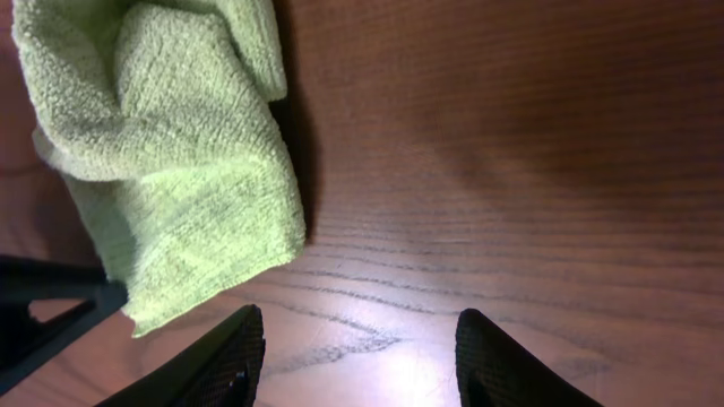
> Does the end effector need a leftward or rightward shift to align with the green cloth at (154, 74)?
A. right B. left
B
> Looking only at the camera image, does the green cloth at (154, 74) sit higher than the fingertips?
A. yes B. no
A
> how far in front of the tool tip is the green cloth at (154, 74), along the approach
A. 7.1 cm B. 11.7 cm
B
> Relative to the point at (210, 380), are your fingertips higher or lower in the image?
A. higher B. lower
A
